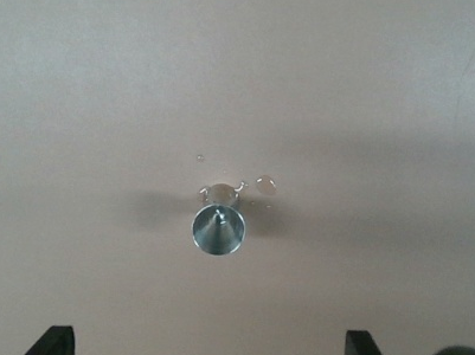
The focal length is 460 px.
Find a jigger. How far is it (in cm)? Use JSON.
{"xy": [218, 228], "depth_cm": 42.3}
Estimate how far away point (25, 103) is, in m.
0.51
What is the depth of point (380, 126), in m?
0.51
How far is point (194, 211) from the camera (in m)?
0.53
